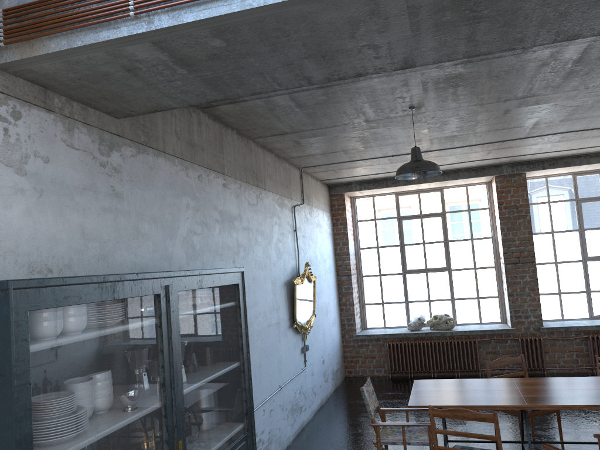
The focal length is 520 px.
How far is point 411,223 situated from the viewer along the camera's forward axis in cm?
1104

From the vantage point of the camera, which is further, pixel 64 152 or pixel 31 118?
pixel 64 152

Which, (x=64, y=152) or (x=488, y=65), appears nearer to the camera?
(x=64, y=152)

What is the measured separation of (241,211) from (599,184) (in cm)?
778

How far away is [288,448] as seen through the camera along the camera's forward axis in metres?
6.55

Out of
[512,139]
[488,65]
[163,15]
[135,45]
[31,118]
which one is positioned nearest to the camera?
[163,15]

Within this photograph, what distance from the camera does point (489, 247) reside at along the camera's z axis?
34.7ft

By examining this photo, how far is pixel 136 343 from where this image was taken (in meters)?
2.74

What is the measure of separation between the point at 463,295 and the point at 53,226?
30.0 ft

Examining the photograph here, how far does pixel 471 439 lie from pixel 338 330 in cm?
416

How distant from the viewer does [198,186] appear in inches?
193

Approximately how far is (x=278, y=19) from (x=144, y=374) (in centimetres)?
194

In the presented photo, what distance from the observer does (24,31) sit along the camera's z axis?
2.65 m

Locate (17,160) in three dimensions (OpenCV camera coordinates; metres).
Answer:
(-1.53, -0.35, 2.81)

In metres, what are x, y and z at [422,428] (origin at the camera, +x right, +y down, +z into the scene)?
(1.29, 2.14, 5.49)

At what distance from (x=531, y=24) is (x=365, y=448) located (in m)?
5.25

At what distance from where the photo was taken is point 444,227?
10.8 m

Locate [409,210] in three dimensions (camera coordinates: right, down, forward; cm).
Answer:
(233, -32, 1107)

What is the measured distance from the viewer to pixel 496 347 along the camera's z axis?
972 centimetres

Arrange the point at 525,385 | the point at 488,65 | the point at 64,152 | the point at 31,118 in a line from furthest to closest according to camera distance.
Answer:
the point at 525,385
the point at 488,65
the point at 64,152
the point at 31,118

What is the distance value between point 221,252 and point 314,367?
378 centimetres

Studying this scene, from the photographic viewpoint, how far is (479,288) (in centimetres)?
1059

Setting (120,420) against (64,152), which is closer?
(120,420)
